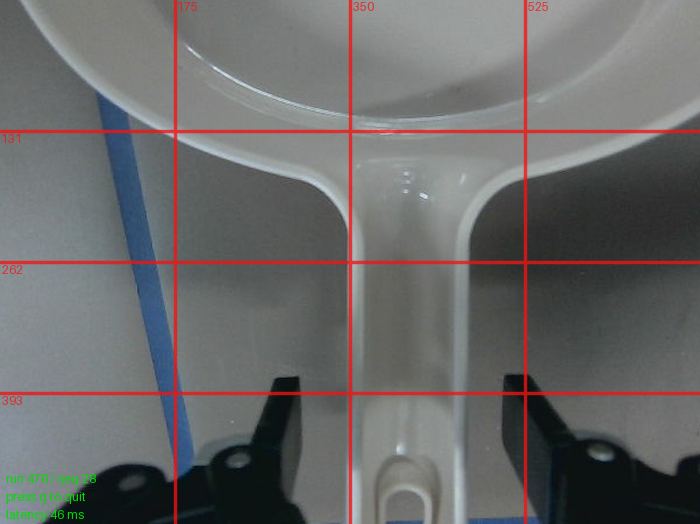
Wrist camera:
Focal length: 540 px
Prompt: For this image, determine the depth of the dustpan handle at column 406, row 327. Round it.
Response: approximately 6 inches

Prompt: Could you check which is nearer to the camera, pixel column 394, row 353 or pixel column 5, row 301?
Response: pixel column 394, row 353

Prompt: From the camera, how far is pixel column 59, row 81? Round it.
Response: approximately 8 inches

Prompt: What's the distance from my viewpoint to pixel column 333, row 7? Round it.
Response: approximately 7 inches

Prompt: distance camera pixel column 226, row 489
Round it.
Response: approximately 4 inches

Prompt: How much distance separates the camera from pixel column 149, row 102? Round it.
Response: approximately 6 inches

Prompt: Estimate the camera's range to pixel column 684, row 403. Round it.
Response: approximately 9 inches

